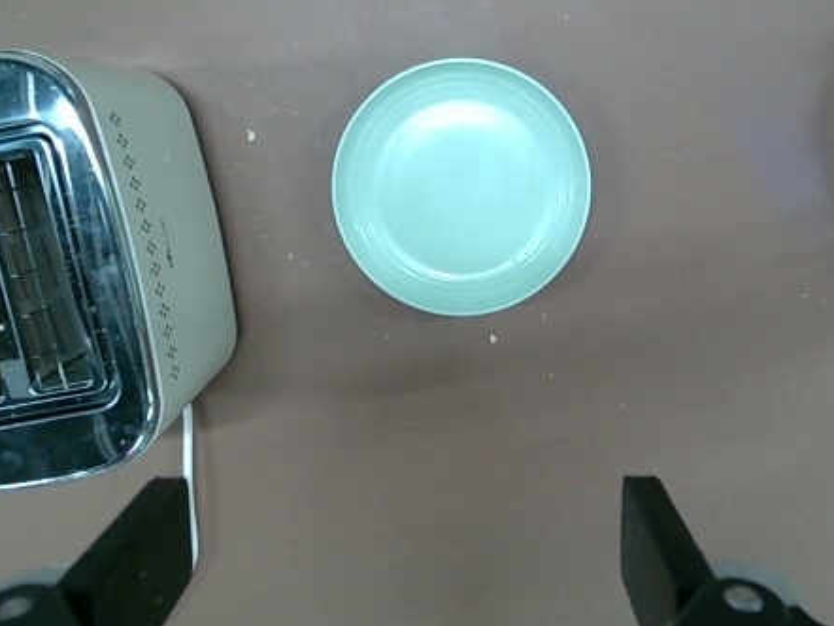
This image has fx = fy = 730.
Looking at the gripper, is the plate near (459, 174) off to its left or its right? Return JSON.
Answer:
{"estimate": "right"}
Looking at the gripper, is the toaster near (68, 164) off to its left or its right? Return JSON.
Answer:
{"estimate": "left"}
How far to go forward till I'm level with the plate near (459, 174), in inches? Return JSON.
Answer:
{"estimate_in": 16.6}
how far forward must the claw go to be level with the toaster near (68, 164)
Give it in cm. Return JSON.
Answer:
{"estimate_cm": 24.2}
